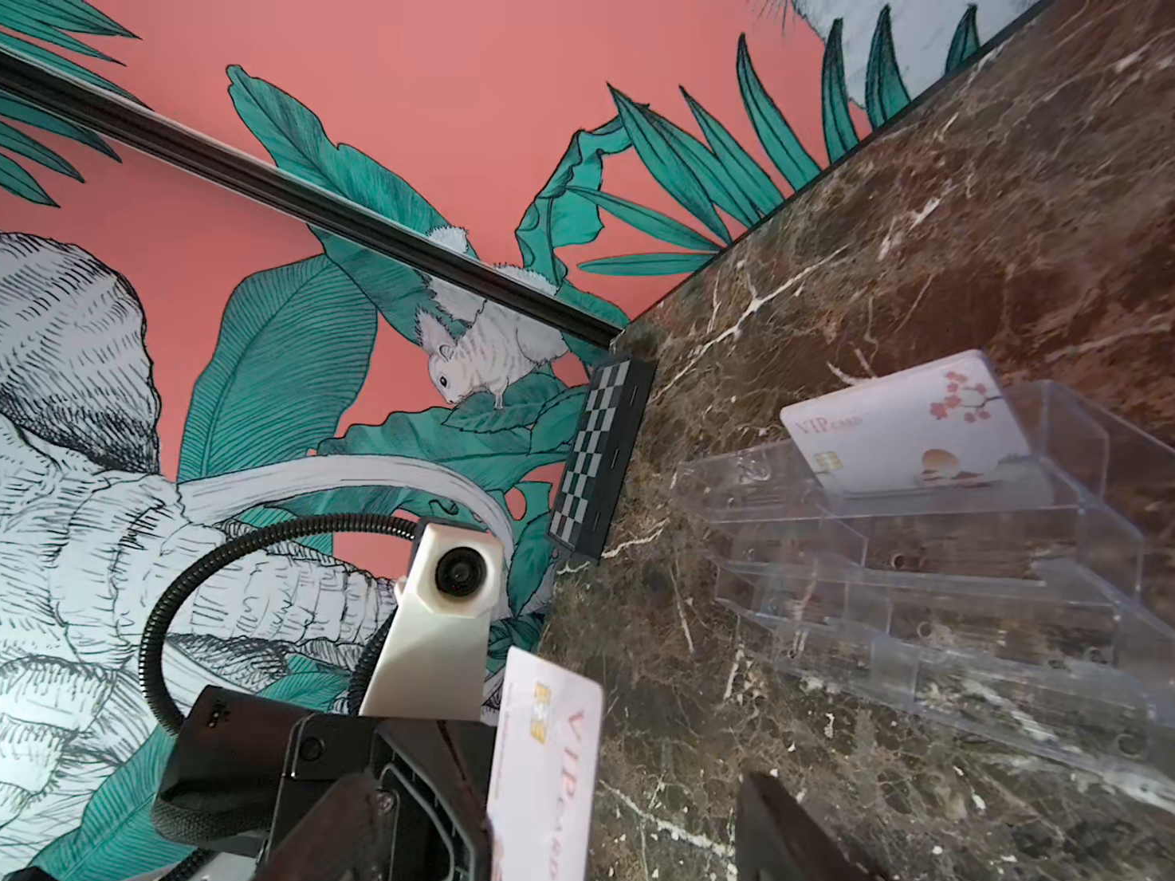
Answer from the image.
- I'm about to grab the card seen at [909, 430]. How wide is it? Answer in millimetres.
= 47
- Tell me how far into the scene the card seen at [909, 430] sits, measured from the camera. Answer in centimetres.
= 19.9
